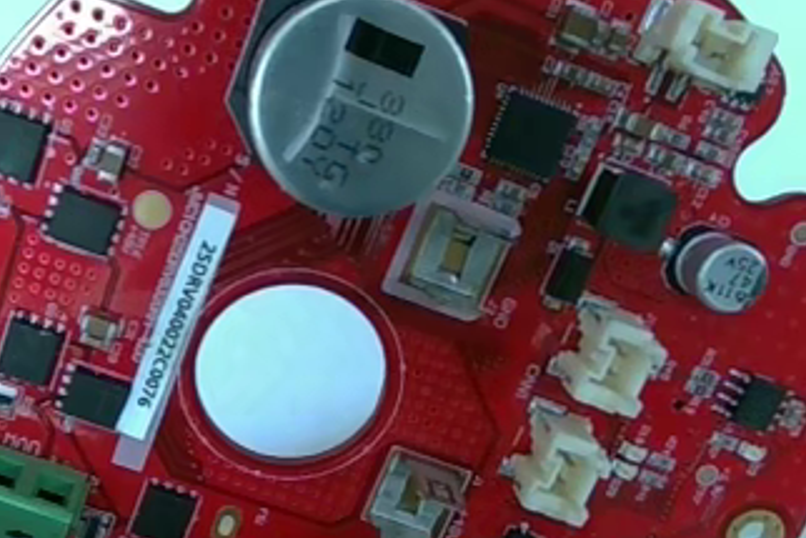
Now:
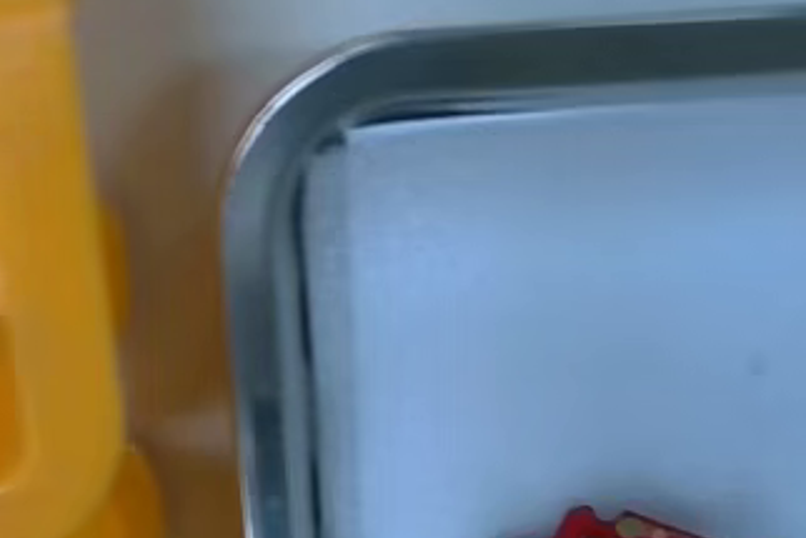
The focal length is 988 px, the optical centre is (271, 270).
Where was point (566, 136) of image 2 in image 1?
out of view
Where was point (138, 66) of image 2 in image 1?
out of view
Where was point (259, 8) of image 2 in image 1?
out of view
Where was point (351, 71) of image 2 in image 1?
out of view
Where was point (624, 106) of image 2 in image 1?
out of view
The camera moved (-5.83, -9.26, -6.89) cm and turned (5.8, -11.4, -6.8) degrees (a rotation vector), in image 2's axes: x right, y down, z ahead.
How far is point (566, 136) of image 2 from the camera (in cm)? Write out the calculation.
Match in image 1: out of view, so can't triangulate
Depth by eye ≈ 21.3 cm
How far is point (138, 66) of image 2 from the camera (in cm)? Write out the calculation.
Match in image 1: out of view, so can't triangulate
Depth by eye ≈ 21.0 cm
